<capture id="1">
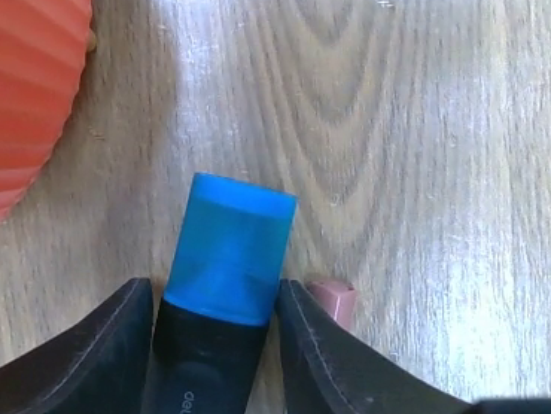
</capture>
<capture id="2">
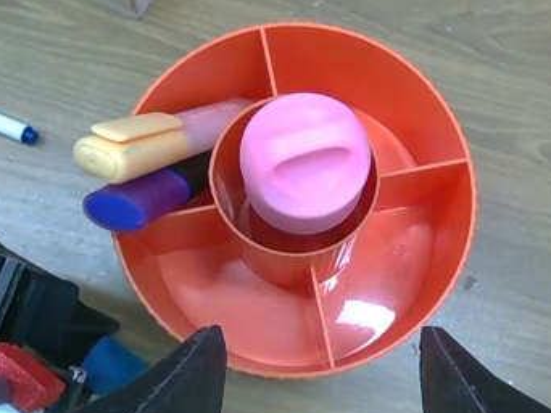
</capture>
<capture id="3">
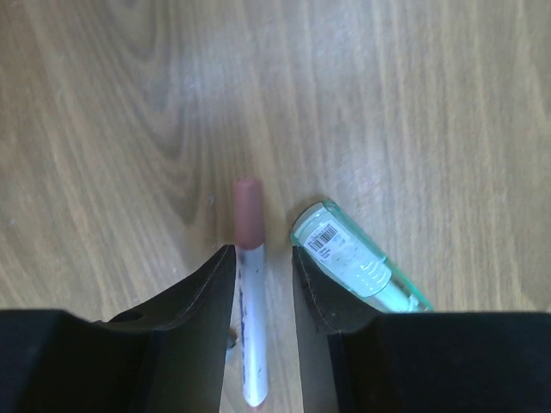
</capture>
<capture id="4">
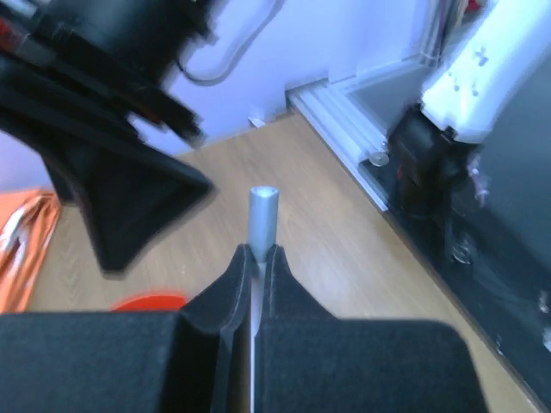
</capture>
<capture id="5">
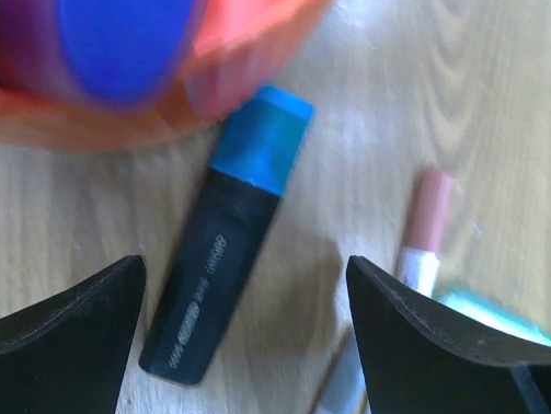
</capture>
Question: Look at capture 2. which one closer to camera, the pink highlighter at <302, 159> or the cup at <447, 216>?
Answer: the pink highlighter

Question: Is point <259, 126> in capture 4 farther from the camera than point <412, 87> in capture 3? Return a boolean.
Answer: true

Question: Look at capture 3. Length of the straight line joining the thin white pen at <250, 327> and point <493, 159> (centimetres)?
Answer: approximately 14.0 cm

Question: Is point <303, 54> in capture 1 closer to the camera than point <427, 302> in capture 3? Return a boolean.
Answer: true

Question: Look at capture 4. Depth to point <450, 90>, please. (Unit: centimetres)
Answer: approximately 32.9 cm

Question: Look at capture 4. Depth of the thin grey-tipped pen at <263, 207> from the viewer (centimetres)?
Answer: approximately 13.8 cm

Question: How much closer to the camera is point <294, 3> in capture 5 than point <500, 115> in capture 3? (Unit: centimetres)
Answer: 8.9 cm

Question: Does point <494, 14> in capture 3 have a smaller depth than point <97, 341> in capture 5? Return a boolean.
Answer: false

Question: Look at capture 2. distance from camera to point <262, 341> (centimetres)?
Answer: approximately 31.2 cm

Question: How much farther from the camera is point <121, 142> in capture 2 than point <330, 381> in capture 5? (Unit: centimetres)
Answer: 7.3 cm

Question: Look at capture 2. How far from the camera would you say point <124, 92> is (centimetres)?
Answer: approximately 37.5 cm

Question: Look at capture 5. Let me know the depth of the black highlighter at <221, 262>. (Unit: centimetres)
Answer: approximately 14.4 cm

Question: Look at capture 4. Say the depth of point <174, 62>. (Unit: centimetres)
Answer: approximately 15.5 cm

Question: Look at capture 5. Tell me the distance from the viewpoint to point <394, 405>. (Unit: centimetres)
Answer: approximately 9.9 cm

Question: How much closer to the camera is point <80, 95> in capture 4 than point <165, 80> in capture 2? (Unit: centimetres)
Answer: 15.9 cm

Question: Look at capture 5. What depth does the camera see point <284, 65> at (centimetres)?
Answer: approximately 15.5 cm

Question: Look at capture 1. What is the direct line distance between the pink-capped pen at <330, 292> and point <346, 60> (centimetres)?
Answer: approximately 5.9 cm

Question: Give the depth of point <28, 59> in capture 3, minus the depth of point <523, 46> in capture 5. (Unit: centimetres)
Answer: -3.5 cm

